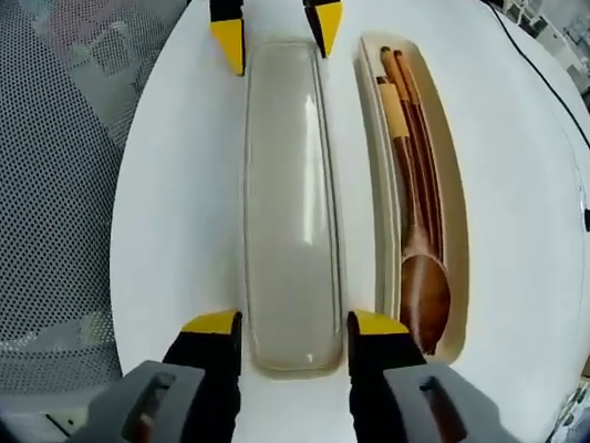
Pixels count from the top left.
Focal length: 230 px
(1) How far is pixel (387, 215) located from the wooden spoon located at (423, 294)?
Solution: ~4.9 cm
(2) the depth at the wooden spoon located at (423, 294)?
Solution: ~11.1 cm
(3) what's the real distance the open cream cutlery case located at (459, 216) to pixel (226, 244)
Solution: ~13.8 cm
